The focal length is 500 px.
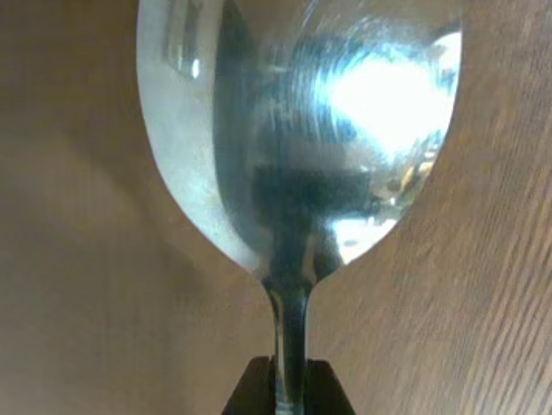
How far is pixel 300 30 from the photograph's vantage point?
6.9 centimetres

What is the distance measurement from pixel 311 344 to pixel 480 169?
7.2 cm

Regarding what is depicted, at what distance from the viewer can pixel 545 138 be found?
11.7cm

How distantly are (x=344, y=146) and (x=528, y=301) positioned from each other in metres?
0.089

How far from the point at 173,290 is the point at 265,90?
0.324ft

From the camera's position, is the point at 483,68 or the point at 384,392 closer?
the point at 483,68

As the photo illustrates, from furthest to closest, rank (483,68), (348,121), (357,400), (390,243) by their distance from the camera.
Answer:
1. (357,400)
2. (390,243)
3. (483,68)
4. (348,121)

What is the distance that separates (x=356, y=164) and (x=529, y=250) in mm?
76

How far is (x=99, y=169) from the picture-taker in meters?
0.146

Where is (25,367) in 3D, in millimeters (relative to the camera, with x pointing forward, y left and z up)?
(184, 91, -58)

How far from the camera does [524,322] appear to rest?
0.449ft

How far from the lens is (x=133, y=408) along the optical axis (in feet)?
0.593

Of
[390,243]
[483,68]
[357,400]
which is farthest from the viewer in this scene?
[357,400]

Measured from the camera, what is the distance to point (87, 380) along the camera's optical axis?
0.180 meters

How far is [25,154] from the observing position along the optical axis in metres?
0.149

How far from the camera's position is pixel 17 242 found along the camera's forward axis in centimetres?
16.2

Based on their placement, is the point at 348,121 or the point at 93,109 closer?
the point at 348,121

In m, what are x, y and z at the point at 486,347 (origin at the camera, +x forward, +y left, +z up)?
(0.142, -0.060, -0.040)

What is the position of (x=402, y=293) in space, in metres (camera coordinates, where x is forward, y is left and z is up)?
(0.141, -0.036, -0.024)

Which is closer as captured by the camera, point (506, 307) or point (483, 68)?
point (483, 68)

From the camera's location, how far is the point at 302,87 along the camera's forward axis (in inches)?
2.85

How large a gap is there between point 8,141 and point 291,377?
0.111 m

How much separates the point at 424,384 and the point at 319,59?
0.117 meters
